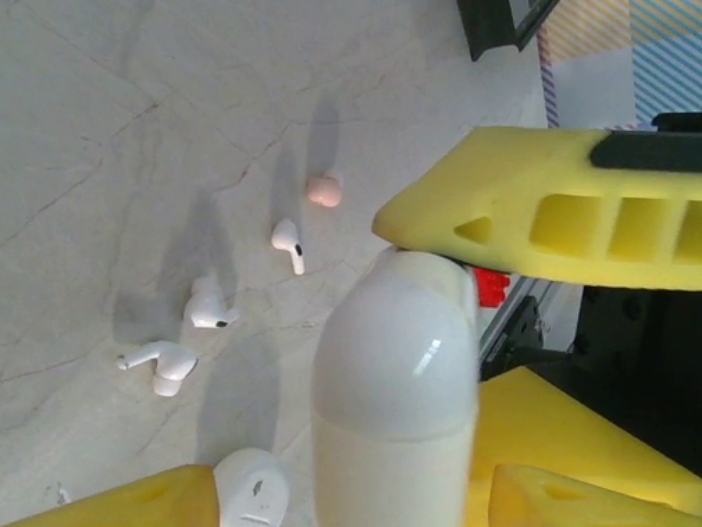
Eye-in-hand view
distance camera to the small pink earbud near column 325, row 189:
304 mm
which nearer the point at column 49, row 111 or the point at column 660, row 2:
the point at column 49, row 111
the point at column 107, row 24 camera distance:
214 mm
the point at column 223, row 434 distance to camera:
262 mm
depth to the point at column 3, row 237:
185 mm
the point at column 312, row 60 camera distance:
308 mm
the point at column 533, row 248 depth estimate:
89 mm
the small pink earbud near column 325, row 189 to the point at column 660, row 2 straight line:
495 mm
